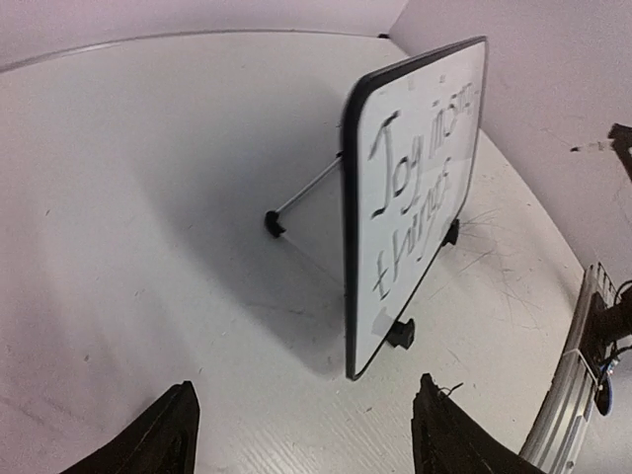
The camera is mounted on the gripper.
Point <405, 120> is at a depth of 154 millimetres.
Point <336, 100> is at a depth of 467 millimetres.
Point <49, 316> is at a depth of 190 millimetres.
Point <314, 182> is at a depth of 358 millimetres.
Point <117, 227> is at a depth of 247 millimetres.
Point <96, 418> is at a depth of 170 millimetres.
